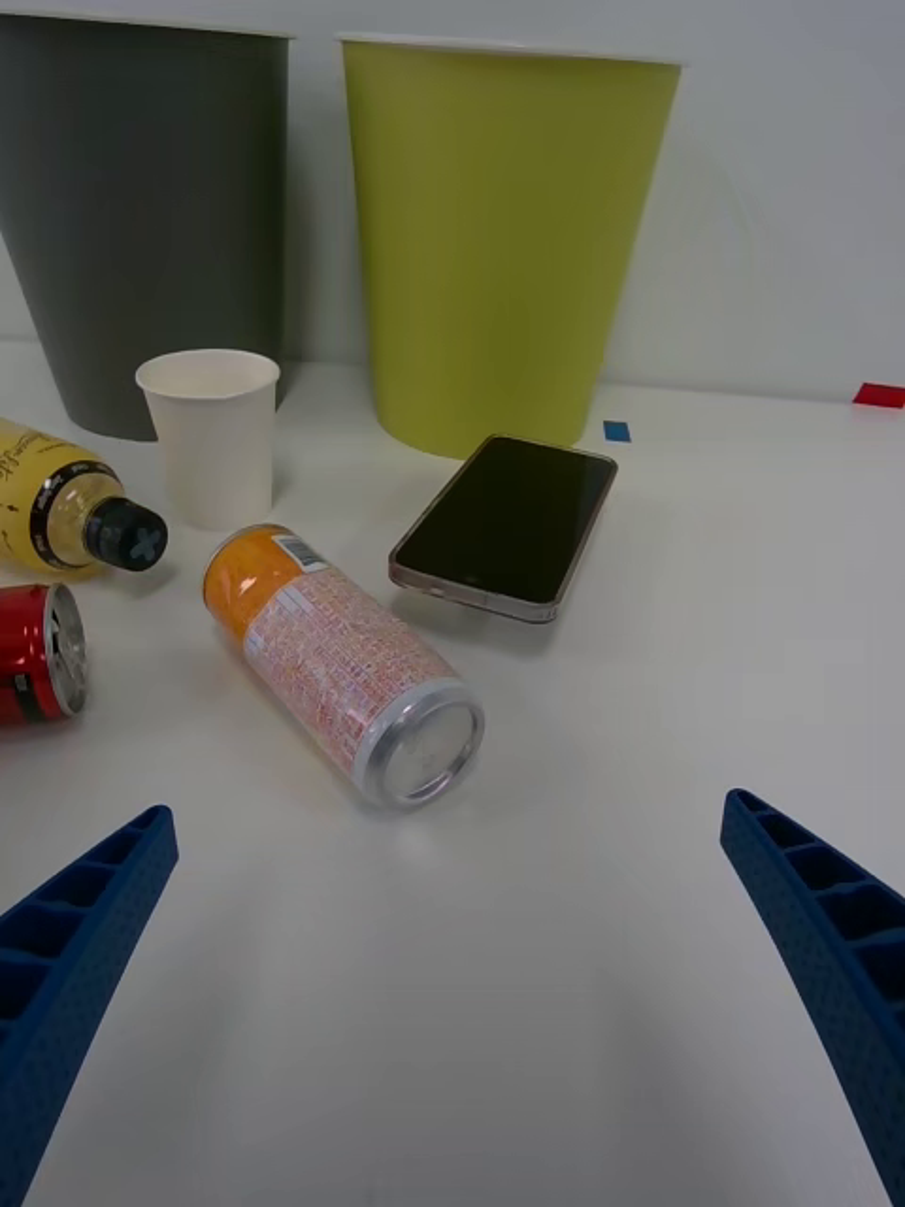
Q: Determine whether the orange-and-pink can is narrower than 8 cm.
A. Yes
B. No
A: A
